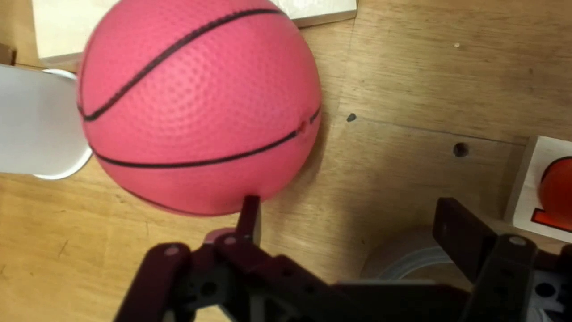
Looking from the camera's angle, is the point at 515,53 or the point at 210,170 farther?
the point at 515,53

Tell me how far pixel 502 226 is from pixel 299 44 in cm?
16.2

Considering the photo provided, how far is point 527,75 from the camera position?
7.64 inches

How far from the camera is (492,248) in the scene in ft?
0.372

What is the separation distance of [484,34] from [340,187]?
0.128 metres

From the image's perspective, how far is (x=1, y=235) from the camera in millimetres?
278

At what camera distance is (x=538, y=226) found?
0.184m

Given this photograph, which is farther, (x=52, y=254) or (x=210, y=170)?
(x=52, y=254)

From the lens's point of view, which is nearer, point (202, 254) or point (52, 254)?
point (202, 254)

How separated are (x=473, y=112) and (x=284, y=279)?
0.172 meters

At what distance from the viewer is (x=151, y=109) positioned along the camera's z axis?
128mm

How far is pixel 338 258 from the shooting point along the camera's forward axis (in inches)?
8.60

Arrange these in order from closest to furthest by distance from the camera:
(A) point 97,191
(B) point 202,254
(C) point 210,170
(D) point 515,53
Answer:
(B) point 202,254 < (C) point 210,170 < (D) point 515,53 < (A) point 97,191

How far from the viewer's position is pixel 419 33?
206 millimetres

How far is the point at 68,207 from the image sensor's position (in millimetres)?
263

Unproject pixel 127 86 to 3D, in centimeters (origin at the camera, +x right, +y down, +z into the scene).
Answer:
(-6.3, -3.0, 12.8)

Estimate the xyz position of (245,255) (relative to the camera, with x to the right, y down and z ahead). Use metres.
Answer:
(-0.014, 0.030, 0.106)

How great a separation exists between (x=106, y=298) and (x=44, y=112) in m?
0.146

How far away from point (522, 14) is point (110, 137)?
0.234 meters

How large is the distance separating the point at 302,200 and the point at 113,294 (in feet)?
0.550

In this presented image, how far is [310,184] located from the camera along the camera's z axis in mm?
222

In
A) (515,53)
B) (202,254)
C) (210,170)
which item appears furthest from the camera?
(515,53)

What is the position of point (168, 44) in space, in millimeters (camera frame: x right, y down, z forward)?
(-45, -45, 125)
